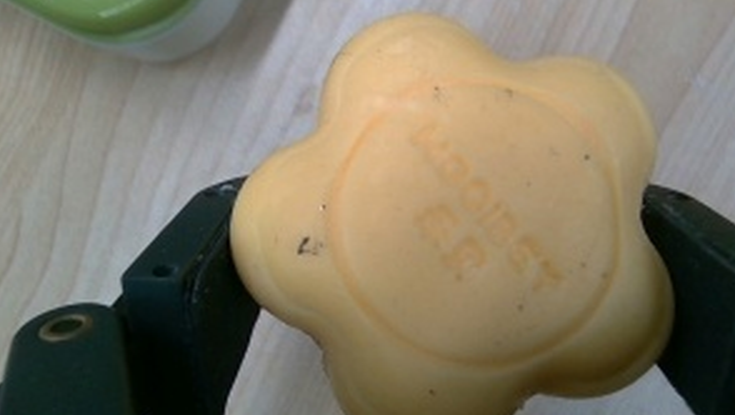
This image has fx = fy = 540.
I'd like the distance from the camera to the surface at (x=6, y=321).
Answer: Approximately 0.152 meters.
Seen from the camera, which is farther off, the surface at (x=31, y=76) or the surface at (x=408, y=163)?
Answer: Probably the surface at (x=31, y=76).
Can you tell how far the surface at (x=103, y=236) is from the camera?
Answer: The surface at (x=103, y=236) sits about 0.147 meters away.
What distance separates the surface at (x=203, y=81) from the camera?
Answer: The depth is 0.142 meters.
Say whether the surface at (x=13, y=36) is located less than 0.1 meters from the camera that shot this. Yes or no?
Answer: no
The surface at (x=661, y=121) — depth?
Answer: Somewhere near 0.132 meters.
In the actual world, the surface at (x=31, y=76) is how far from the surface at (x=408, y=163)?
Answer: The distance is about 0.129 meters.
